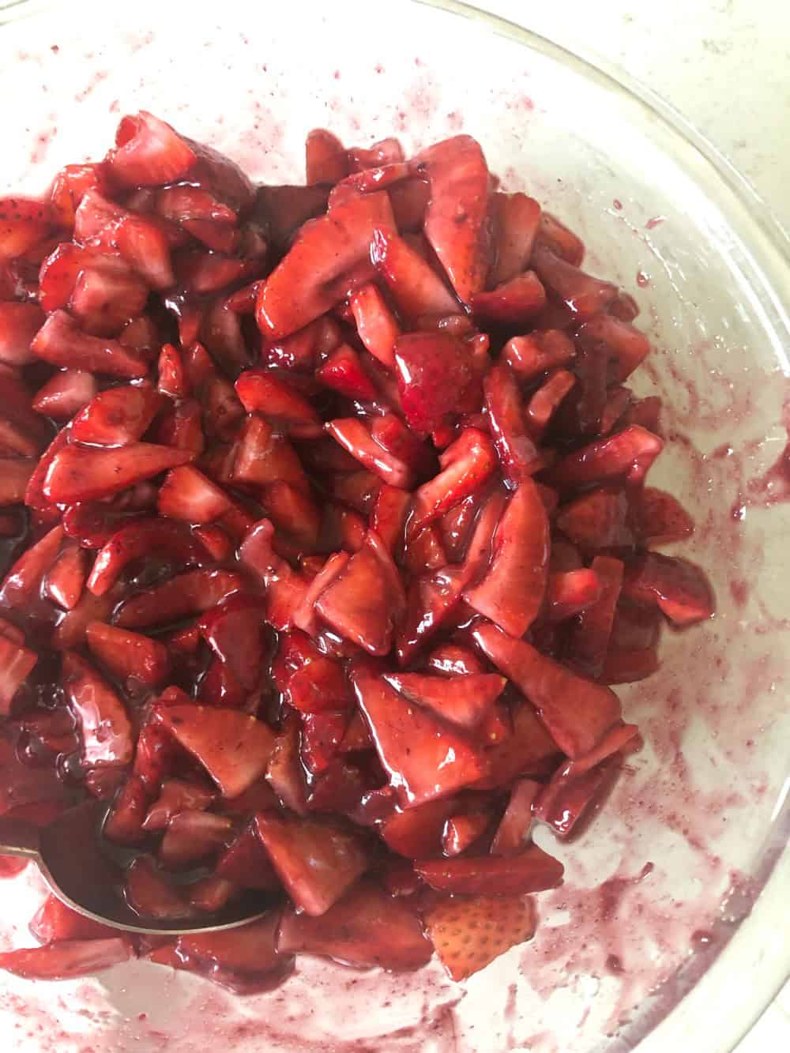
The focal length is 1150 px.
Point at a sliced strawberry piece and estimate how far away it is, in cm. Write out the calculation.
Pixel: (458, 209)
Edges: (452, 138), (467, 302)
Apparent span = sqrt((467 - 452)**2 + (302 - 138)**2) = 165 px
Real span ~ 3.6 cm
Depth = focal length * real span / apparent span = 1150 * 3.6 / 165 = 25.1 cm
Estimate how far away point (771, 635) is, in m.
0.264
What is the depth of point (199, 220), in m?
0.257
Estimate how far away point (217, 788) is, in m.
0.247
